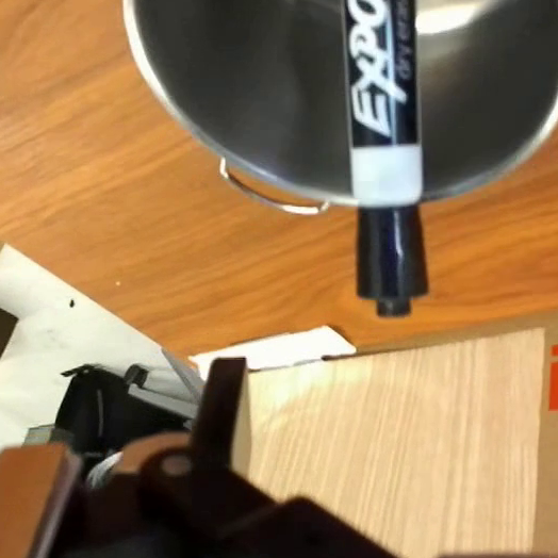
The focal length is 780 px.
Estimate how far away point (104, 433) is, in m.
2.482
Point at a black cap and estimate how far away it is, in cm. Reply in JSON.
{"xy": [392, 258], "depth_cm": 19.2}
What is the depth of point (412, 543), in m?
0.341
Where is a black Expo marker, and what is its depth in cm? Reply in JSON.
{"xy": [396, 77], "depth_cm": 18.1}
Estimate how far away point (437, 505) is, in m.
0.343
